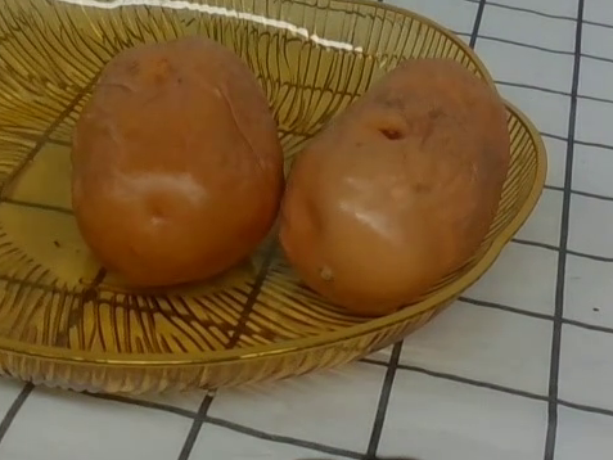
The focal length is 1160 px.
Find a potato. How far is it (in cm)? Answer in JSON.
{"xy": [176, 150], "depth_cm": 32.9}
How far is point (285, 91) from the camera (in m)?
0.454
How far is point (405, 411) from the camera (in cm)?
33.1
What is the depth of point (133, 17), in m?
0.460
